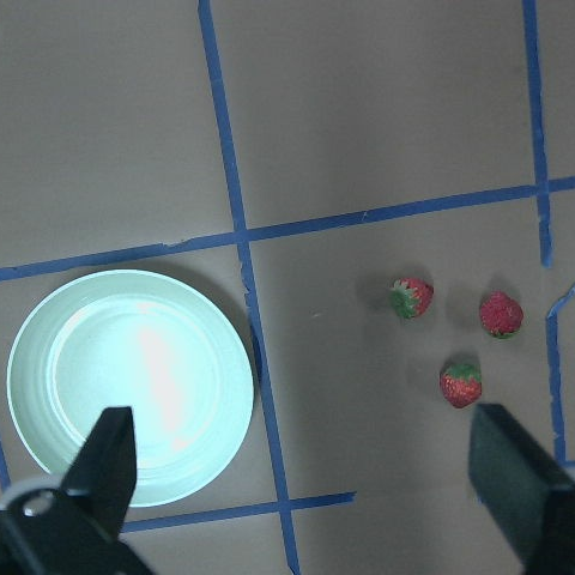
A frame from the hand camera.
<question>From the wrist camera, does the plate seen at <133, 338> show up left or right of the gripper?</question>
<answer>The plate seen at <133, 338>? left.</answer>
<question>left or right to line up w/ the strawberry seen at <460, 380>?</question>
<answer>right</answer>
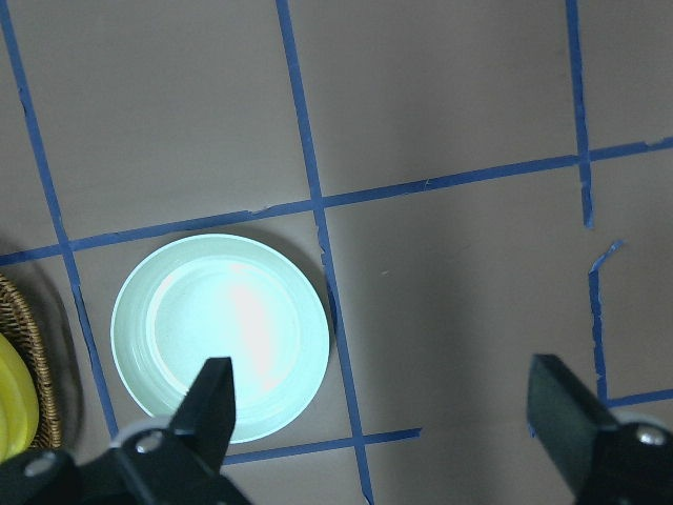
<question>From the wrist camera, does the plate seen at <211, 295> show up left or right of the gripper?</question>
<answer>The plate seen at <211, 295>? left.</answer>
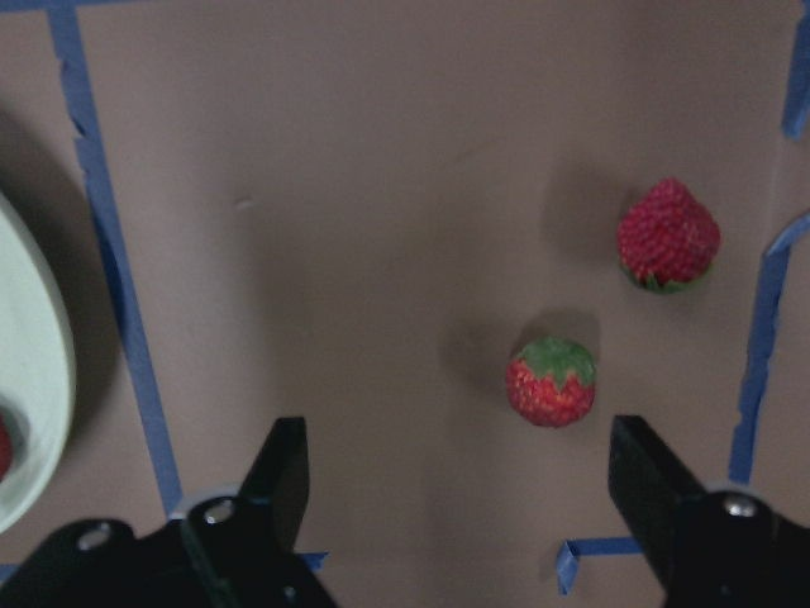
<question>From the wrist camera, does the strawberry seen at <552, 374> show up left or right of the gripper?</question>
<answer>The strawberry seen at <552, 374>? right.</answer>
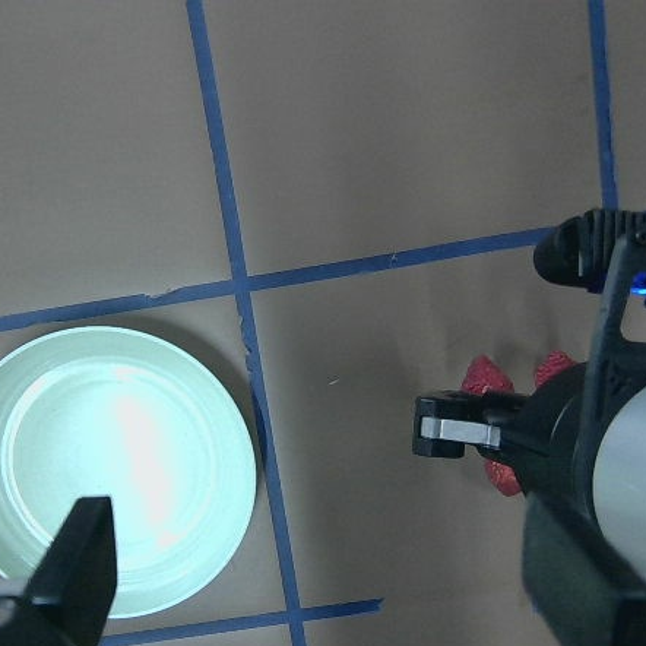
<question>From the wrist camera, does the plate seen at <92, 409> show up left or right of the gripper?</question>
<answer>The plate seen at <92, 409>? left.</answer>
